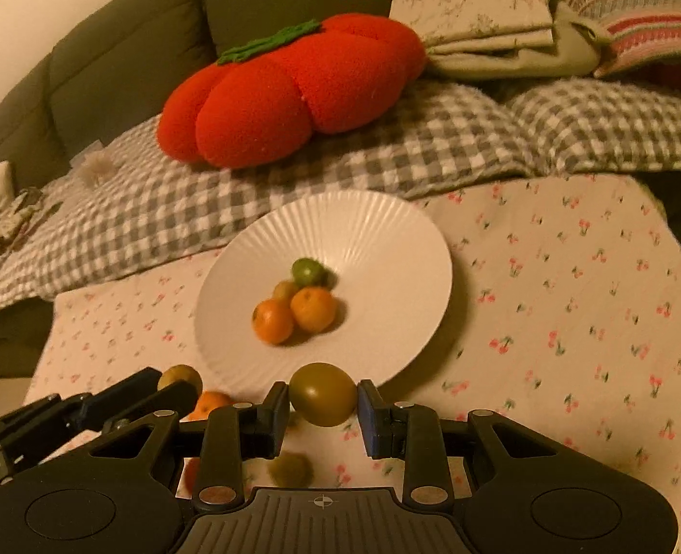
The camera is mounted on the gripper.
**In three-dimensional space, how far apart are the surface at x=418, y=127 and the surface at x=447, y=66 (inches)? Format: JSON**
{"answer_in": 6.6}

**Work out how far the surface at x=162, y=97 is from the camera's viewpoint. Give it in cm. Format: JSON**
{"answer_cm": 75.8}

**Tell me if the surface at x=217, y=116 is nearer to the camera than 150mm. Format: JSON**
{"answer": false}

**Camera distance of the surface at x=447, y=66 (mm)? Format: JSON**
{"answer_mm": 447}

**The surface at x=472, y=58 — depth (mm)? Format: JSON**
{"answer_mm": 424}

